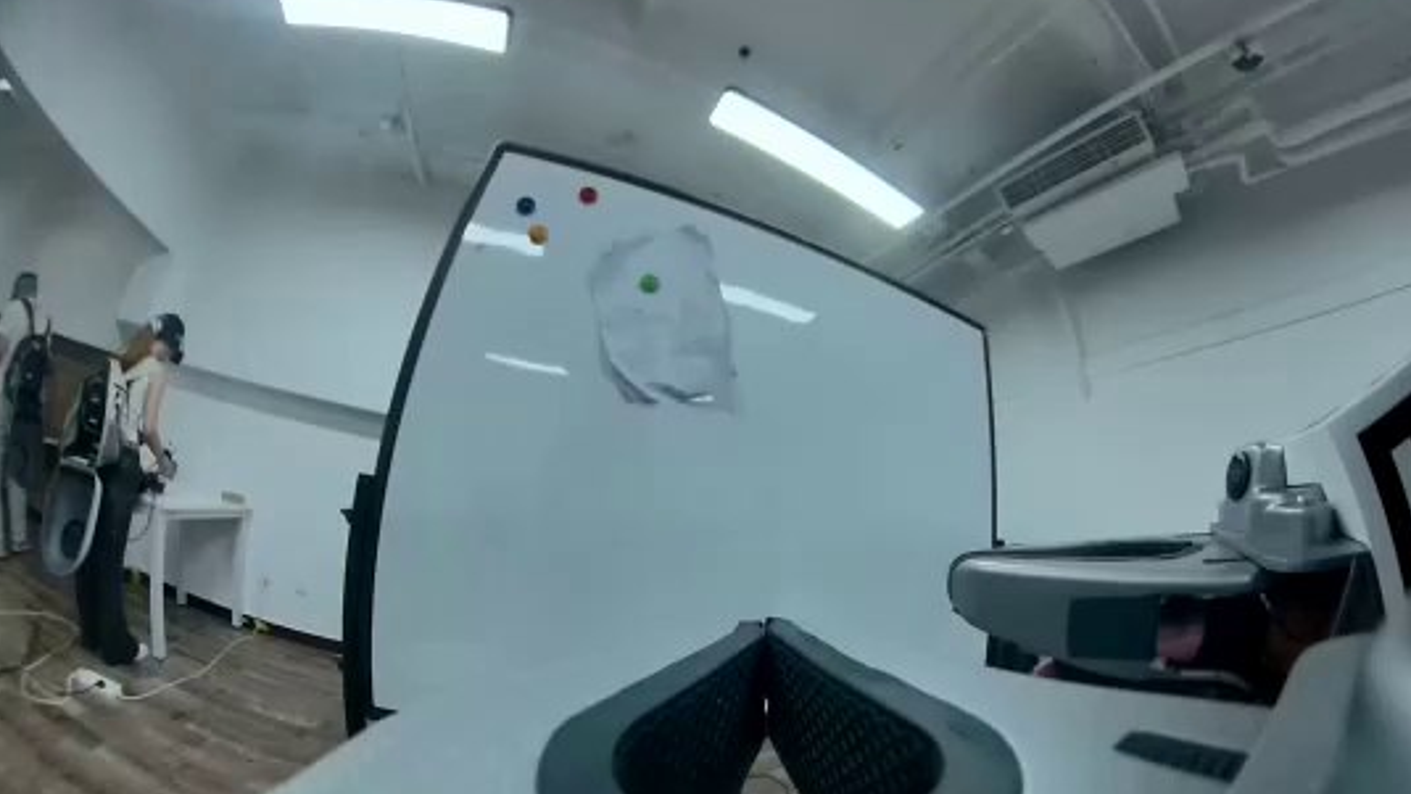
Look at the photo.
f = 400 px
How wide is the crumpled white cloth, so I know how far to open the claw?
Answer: roughly 21.6 centimetres
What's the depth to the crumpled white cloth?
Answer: roughly 63.6 centimetres
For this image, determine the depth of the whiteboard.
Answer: roughly 60.1 centimetres
